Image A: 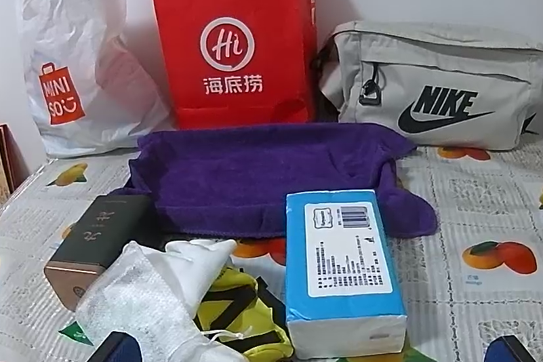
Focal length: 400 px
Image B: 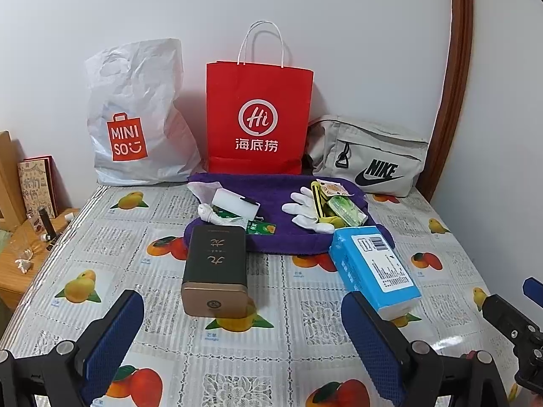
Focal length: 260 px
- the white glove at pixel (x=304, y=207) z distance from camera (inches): 19.5
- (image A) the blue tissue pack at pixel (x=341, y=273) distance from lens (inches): 12.4
